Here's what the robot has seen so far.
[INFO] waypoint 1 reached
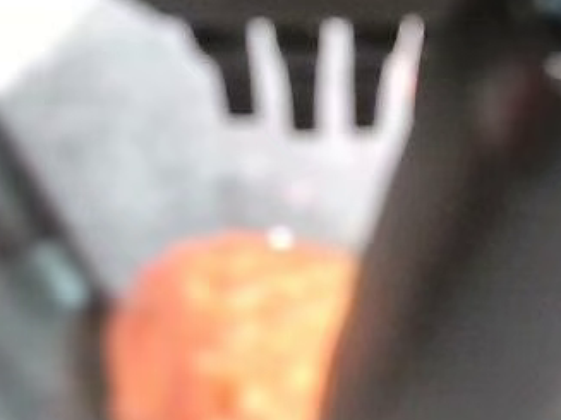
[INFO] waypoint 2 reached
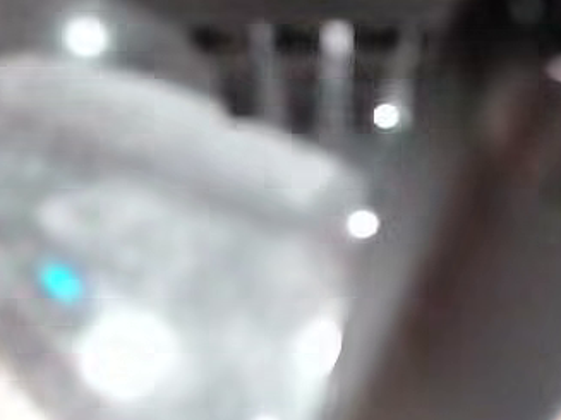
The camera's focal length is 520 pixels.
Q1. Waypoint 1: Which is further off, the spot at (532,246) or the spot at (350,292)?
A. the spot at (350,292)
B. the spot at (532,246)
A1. A.

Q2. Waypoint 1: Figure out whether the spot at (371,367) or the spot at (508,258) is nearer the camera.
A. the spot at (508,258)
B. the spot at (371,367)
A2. A.

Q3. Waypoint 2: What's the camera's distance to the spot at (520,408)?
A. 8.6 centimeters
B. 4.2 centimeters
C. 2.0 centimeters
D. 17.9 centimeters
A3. A.

